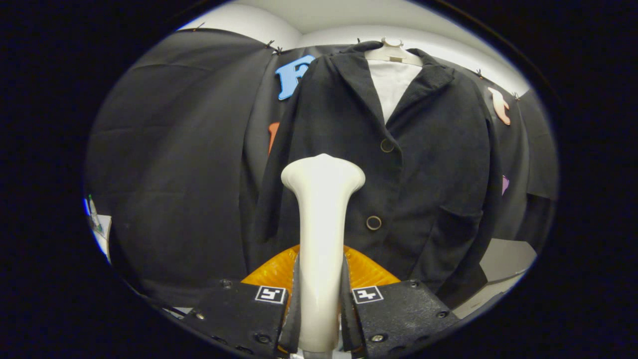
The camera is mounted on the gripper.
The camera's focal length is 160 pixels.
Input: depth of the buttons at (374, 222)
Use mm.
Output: 196 millimeters
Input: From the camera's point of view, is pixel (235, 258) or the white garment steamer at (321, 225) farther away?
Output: pixel (235, 258)
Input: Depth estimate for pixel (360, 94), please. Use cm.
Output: 20.0 centimeters
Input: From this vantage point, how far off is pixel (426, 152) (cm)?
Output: 17.8 centimeters
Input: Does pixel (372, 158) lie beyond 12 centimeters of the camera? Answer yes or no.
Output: yes
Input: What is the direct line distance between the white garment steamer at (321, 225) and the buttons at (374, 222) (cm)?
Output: 10.7 centimeters
